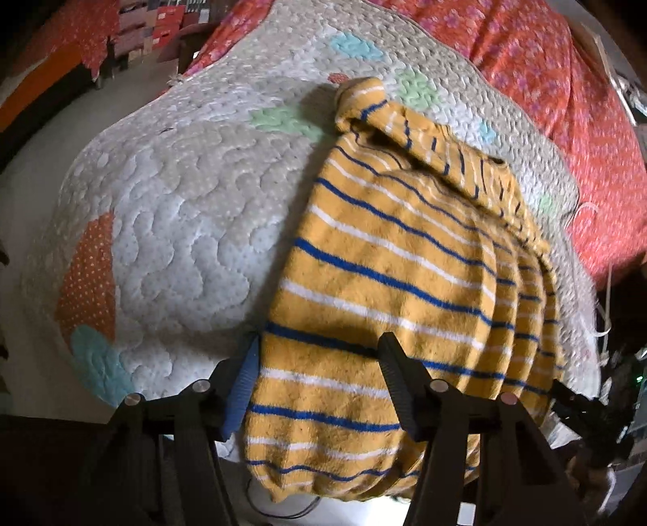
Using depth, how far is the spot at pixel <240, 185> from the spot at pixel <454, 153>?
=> roughly 25.9 centimeters
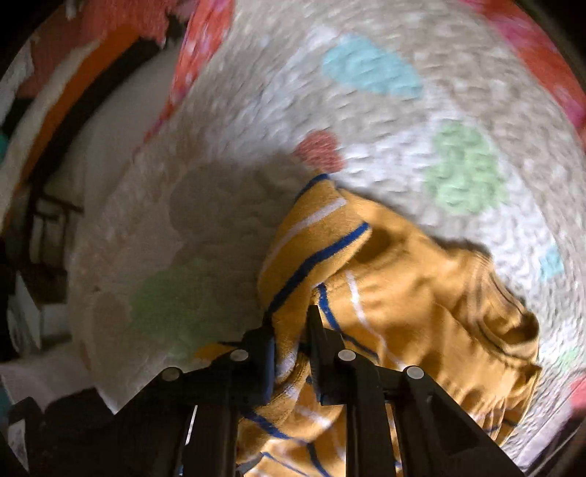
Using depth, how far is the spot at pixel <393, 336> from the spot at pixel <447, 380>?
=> roughly 7.1 centimeters
